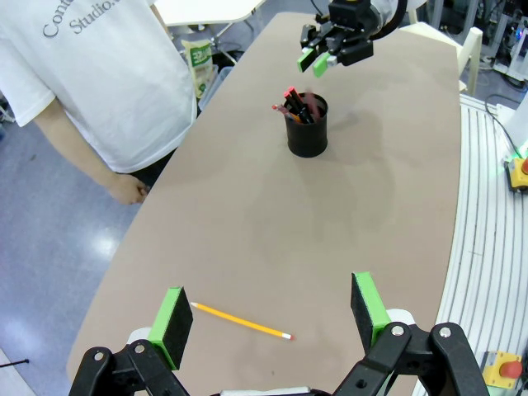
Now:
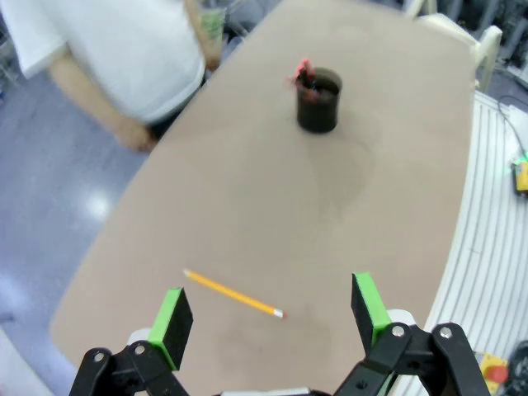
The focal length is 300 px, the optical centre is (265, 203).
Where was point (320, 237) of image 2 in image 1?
[320, 257]
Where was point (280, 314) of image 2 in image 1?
[287, 336]
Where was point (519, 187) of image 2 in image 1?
[514, 184]
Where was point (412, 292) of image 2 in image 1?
[416, 301]
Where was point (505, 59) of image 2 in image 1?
[490, 58]
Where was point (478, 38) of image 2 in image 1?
[462, 41]
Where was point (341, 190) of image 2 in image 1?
[336, 210]
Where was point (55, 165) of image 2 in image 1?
[58, 206]
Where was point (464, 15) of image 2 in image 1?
[446, 20]
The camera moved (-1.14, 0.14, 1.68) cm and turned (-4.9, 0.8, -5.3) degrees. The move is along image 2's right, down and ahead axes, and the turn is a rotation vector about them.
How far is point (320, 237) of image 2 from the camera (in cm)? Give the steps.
In image 1: (320, 257)
Lens distortion: small
Without the rotation = (320, 257) rotated by (4.9, -0.8, 5.3) degrees = (311, 235)
Disparity in x = 311 - 320 = -9 px, too small to triangulate
Estimated depth ≈ 48.4 cm
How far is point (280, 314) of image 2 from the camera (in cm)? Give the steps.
In image 1: (287, 336)
Lens distortion: too large to triangulate
Estimated depth ≈ 43.5 cm
